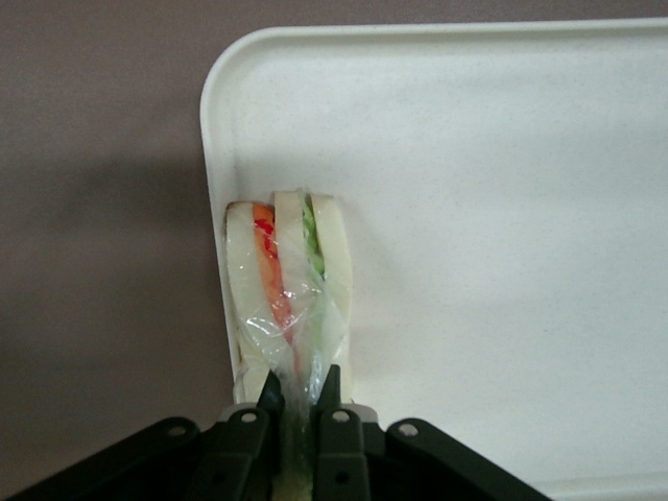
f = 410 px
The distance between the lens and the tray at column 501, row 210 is 19.5 cm.
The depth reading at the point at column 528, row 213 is 19.7 cm.
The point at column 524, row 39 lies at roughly 17.4 cm from the camera.
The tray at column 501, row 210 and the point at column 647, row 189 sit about 7.4 cm from each other.
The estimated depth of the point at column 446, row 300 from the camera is 20.7 cm.
